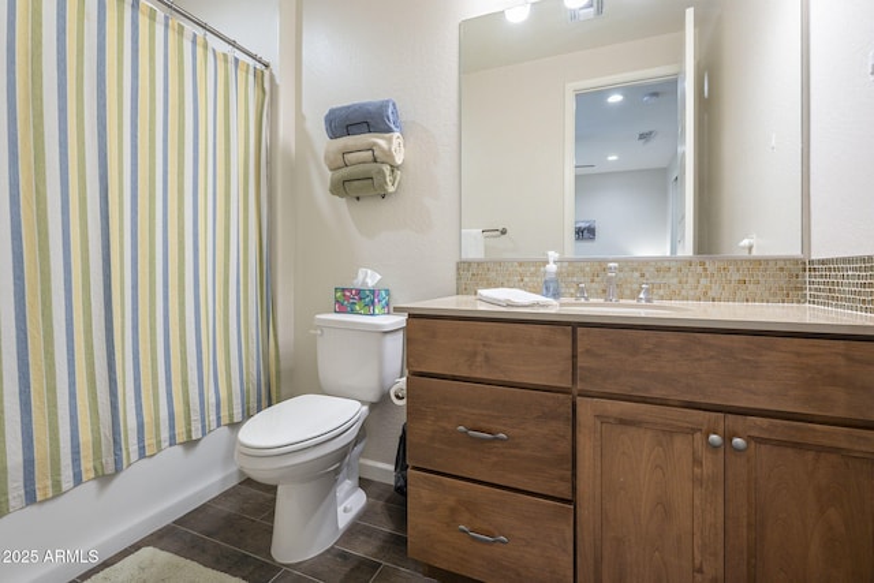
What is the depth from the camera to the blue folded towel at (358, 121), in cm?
161.8
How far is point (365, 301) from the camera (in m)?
1.65
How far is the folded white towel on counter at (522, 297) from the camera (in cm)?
119.8
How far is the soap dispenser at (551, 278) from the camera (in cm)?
140.3
